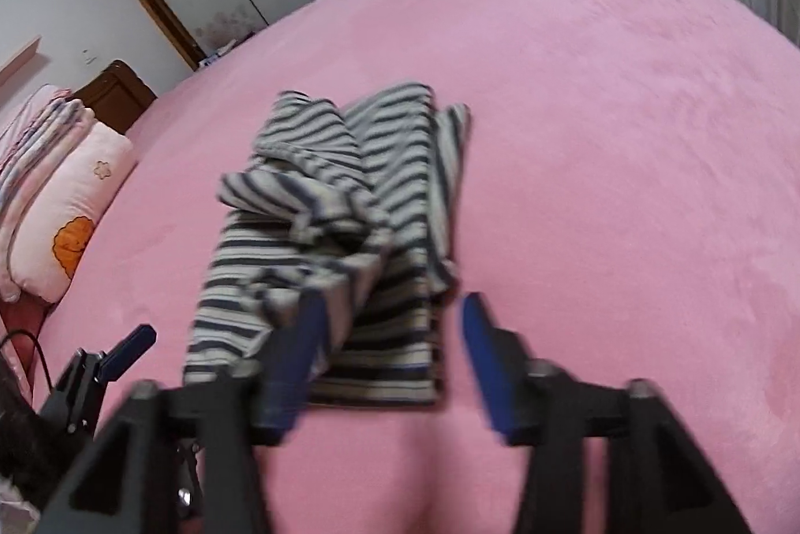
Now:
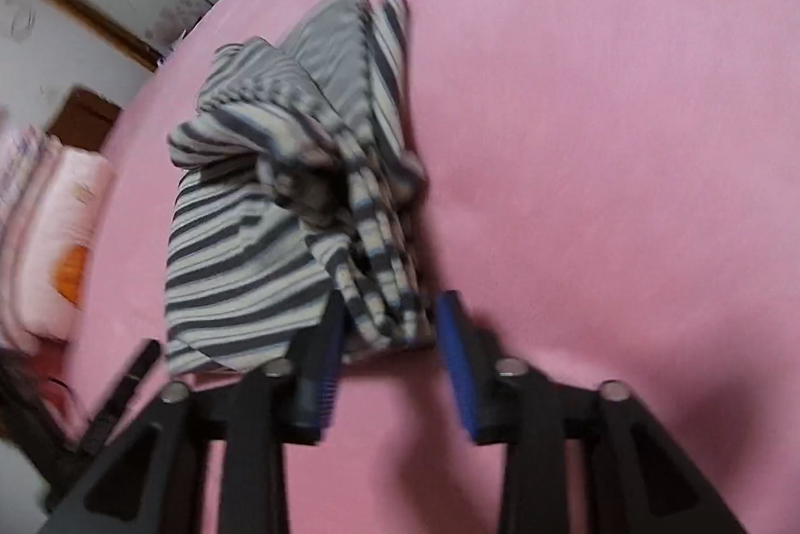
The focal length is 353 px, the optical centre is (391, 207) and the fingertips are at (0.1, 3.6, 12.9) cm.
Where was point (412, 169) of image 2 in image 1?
[449, 274]
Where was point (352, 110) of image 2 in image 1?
[403, 209]
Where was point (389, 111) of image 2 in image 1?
[444, 220]
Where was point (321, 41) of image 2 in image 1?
[387, 130]
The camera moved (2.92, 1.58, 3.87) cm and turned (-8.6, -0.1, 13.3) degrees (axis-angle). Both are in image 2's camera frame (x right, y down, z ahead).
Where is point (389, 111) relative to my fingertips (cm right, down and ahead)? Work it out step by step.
In image 1: (444, 220)
Lens distortion: small
With the camera's turn undone = (444, 220) rotated by (8.6, 0.1, -13.3) degrees = (440, 155)
Parallax in x = 440 - 389 = 51 px
Pixels from centre = 440 - 391 = 49 px
Depth = (focal length * move right - pixels from centre * move ahead) / parallax = (353 * 2.92 - 49 * 3.87) / 51 = (1030.76 - 189.63) / 51 = 841.13 / 51 = 16.5 cm
Right of the camera = (x - centre x) * depth / focal length = (389 - 391) * 16.5 / 353 = -0.1 cm
Down from the camera = (y - centre y) * depth / focal length = (111 - 207) * 16.5 / 353 = -4.5 cm
Offset = (right, down, depth) - fingertips = (-0.1, -4.5, 16.5) - (0.1, 3.6, 12.9) = (-0.2, -8.1, 3.6) cm
Between the fingers? no
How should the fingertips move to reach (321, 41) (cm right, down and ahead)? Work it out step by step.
In image 1: (387, 130)
Lens distortion: too large to triangulate
Estimated depth: about 22.5 cm
Right of the camera: about -4.9 cm
Down from the camera: about -11.6 cm
Offset = (right, down, depth) - fingertips = (-4.9, -11.6, 22.5) - (0.1, 3.6, 12.9) = (-5.0, -15.2, 9.6) cm
Between the fingers? no
